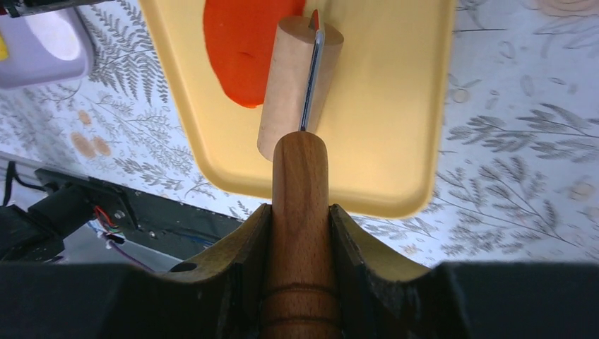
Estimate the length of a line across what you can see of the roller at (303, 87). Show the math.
Actual span ≈ 3.8 cm
Endpoints: (268, 81), (328, 92)
Span in the image = √((328 − 268)² + (92 − 81)²) = 61 px
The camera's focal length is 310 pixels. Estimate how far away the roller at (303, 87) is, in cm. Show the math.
Distance from the camera = focal length × actual span ÷ span in the image = 310 × 3.8 ÷ 61 = 19.3 cm
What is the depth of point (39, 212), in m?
0.411
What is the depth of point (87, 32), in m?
0.288
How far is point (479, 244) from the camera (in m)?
0.247
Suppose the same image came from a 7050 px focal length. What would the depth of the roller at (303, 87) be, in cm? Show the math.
Distance from the camera = focal length × actual span ÷ span in the image = 7050 × 3.8 ÷ 61 = 439.2 cm
